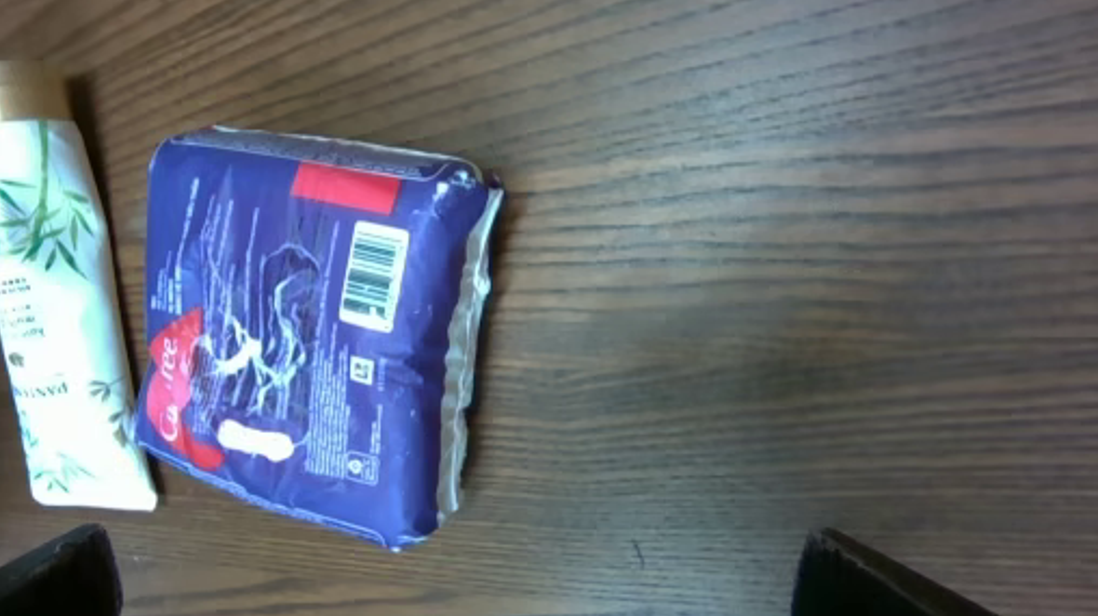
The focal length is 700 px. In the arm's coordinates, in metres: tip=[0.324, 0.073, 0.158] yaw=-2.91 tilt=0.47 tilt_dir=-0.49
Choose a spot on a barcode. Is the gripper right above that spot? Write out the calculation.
Barcode: pixel (375, 271)
Where the gripper would land: (625, 352)
Offset right in the picture ≈ -0.072 m
Offset up in the picture ≈ 0.030 m
Picture right, in the arm's axes = (cos(yaw), sin(yaw)) = (cos(-2.91), sin(-2.91)) = (-0.973, -0.230)
Picture up, in the arm's axes = (-sin(yaw), cos(yaw)) = (0.230, -0.973)
Move = offset right × picture right + offset up × picture up = -0.072 × (-0.973, -0.230) + 0.030 × (0.230, -0.973) = (0.077, -0.013) m
Goal = tip + move = (0.324, 0.073) + (0.077, -0.013) = (0.401, 0.060) m
Length of the move = √(0.077² + (-0.013)²) = 0.078 m
Lined up (within 0.02 m)? 0.078 ≥ 0.02, so no
